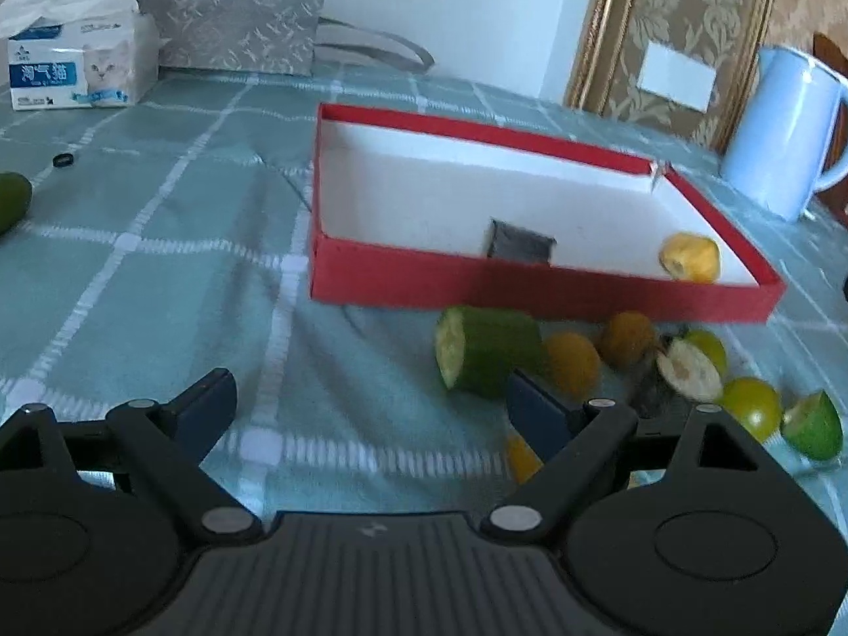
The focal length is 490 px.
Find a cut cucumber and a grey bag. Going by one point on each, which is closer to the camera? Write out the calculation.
Cut cucumber: at (489, 356), depth ≈ 16.8 cm
Grey bag: at (240, 18), depth ≈ 46.9 cm
Comparison: 16.8 < 46.9
Closer: cut cucumber
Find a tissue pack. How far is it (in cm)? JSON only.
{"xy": [76, 63], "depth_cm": 34.2}
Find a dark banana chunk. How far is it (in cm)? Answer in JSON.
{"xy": [690, 370], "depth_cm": 16.7}
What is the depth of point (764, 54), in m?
0.486
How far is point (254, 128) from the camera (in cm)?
37.1
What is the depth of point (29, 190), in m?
0.227
